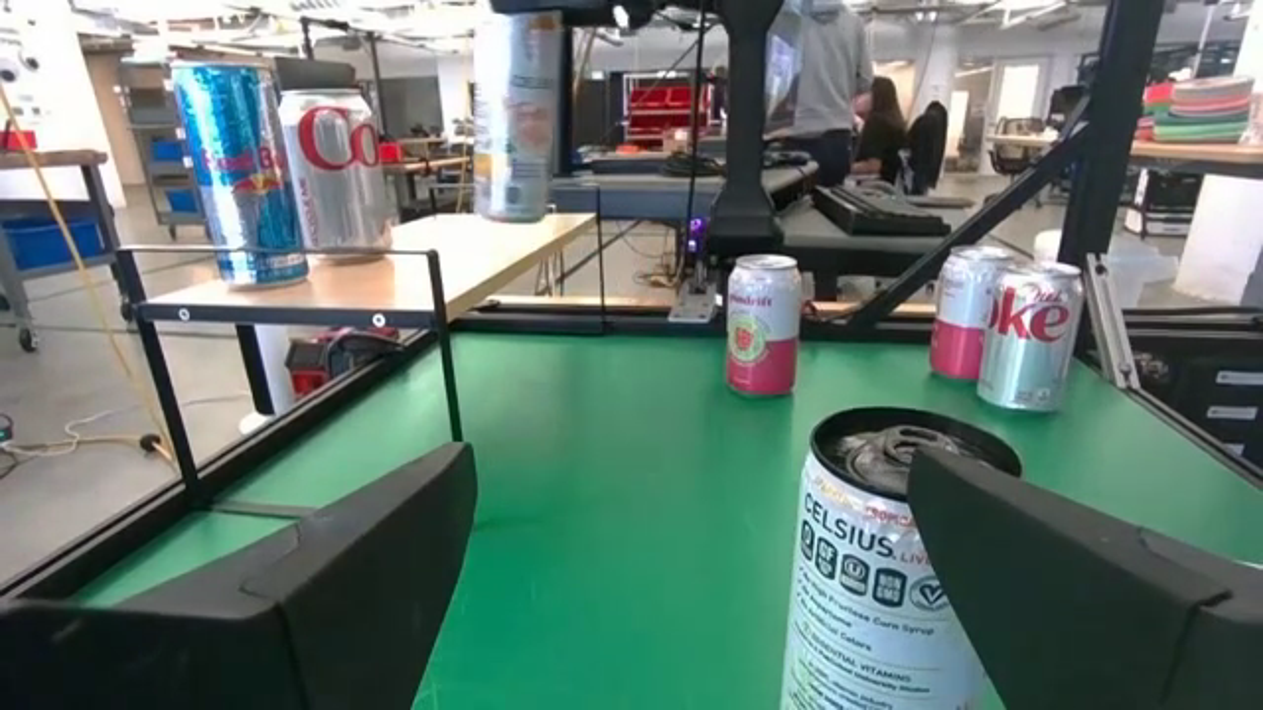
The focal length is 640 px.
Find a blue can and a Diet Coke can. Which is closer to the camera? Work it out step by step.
Blue can: pixel (225, 91), depth ≈ 36.2 cm
Diet Coke can: pixel (1037, 308), depth ≈ 51.7 cm
Comparison: 36.2 < 51.7
Closer to the camera: blue can
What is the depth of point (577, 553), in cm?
38.2
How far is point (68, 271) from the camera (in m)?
3.968
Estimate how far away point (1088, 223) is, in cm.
61.1
